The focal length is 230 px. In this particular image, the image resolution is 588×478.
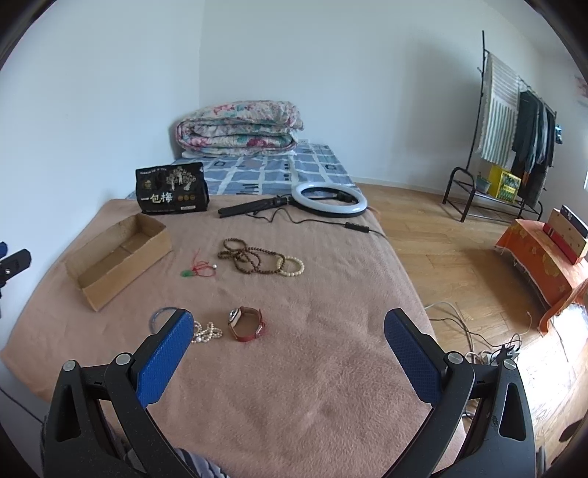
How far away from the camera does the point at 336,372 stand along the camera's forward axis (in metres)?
0.29

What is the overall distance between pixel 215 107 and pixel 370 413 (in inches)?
55.71

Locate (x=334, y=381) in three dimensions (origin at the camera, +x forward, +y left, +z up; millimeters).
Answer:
(274, -65, -194)

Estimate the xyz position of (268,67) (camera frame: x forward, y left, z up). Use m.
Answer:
(1.260, 0.152, 1.275)

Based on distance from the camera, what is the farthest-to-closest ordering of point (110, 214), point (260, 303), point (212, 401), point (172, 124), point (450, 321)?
point (172, 124)
point (450, 321)
point (110, 214)
point (260, 303)
point (212, 401)

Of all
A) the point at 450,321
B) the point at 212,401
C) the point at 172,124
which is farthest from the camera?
the point at 172,124

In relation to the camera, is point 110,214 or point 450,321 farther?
point 450,321

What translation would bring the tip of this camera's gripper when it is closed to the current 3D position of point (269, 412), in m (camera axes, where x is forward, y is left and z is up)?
(0.105, 0.027, -0.181)

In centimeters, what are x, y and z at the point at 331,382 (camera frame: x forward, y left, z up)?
(27.3, -6.0, -19.5)

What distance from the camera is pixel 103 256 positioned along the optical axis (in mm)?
440

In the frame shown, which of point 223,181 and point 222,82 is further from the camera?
point 222,82

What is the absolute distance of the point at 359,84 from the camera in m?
1.32

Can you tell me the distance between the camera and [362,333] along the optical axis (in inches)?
13.44

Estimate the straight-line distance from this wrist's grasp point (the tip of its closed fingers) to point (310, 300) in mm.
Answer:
279

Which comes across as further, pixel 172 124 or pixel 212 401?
pixel 172 124

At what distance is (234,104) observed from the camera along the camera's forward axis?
107.6 cm

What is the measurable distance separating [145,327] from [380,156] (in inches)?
74.29

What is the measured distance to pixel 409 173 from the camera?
1721 millimetres

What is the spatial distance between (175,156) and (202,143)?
8.82 inches

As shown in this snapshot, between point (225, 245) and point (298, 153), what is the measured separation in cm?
101.7

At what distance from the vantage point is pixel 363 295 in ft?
1.34

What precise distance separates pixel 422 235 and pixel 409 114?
1030 millimetres

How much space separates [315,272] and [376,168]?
158.9 centimetres

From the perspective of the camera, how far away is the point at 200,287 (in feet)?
1.33

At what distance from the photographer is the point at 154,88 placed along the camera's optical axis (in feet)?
2.66

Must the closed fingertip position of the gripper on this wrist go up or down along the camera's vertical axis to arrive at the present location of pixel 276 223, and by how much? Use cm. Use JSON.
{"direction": "up", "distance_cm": 9.2}

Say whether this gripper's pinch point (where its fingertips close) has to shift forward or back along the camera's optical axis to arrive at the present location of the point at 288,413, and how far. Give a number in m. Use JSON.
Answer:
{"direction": "forward", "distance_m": 0.106}
